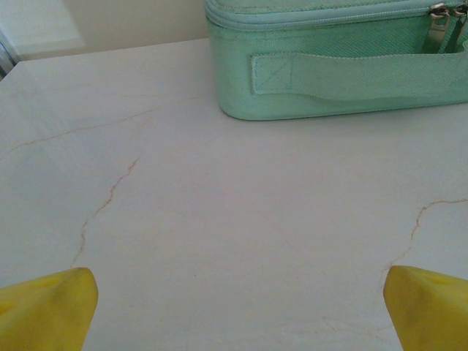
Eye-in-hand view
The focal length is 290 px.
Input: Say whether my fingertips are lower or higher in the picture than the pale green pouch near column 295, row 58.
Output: Lower
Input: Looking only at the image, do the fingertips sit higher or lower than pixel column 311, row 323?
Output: Higher
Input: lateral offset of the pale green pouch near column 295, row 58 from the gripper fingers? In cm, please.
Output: 4.2 centimeters right
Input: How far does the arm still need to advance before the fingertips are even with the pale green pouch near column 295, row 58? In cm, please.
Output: Approximately 15.8 centimeters
